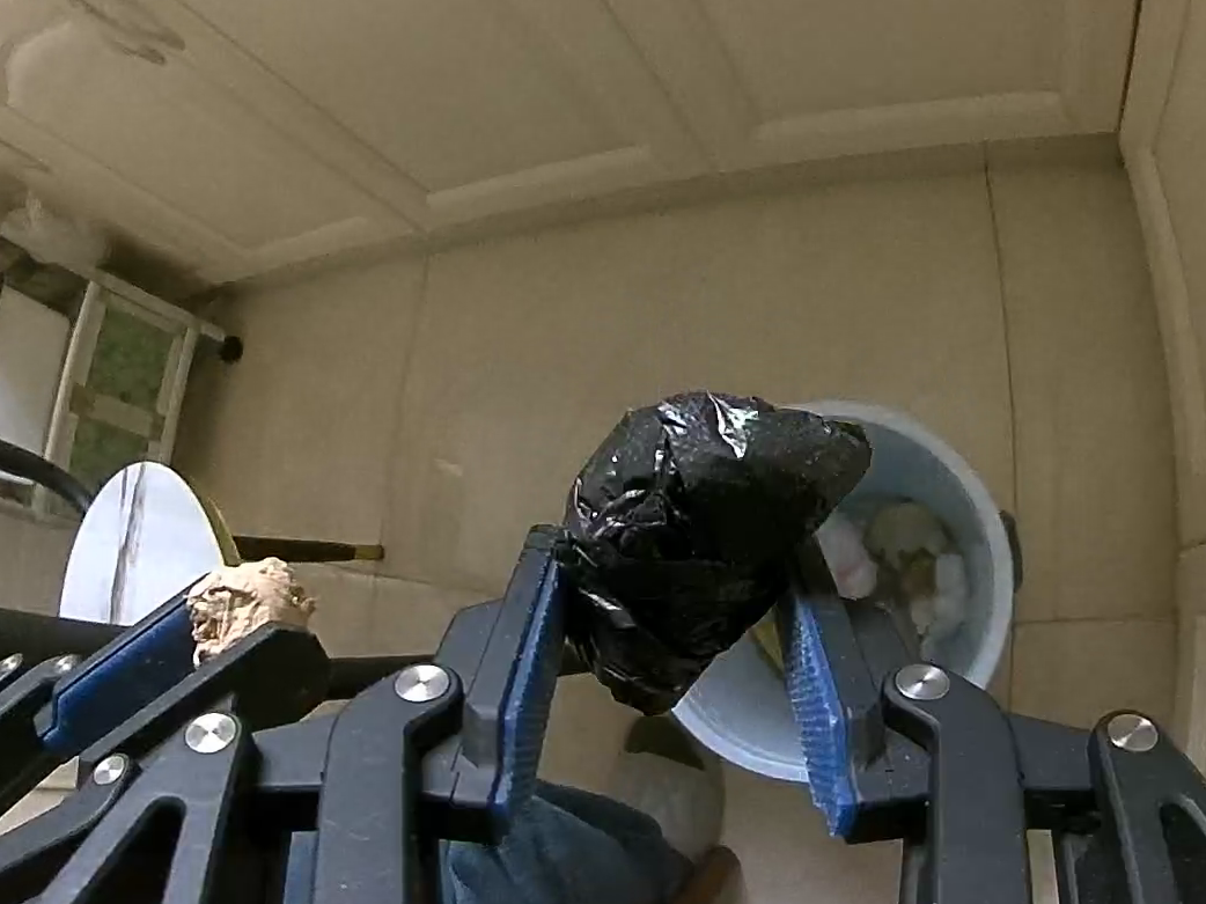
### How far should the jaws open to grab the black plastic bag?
Roughly 0.035 meters.

